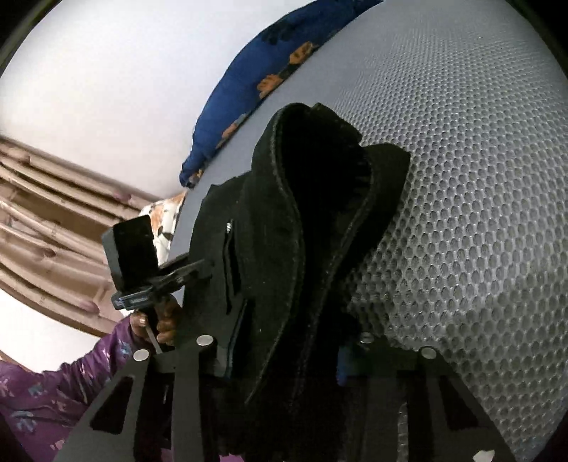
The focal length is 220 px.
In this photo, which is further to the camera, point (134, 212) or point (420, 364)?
point (134, 212)

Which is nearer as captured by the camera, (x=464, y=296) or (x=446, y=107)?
(x=464, y=296)

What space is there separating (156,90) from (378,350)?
2.567ft

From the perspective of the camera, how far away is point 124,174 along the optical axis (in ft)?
3.169

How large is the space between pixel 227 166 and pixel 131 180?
1.003 metres

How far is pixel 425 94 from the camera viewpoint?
3.79 inches

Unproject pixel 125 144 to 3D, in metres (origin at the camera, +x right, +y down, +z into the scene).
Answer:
(-0.707, -0.442, 0.723)

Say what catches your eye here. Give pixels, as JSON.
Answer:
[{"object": "pants", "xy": [302, 231]}]

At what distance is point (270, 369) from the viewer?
78 millimetres

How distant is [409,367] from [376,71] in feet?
0.728

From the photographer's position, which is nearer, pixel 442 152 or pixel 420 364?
pixel 420 364

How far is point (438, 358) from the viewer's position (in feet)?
0.194

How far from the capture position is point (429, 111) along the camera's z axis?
0.091 m

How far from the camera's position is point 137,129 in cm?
64.5

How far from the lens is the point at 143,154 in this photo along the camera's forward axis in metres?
0.800

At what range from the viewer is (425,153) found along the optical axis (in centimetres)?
9.1

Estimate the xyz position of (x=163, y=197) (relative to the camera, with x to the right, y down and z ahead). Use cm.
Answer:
(-73.4, -28.0, 118.8)

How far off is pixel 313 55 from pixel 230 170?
274 mm
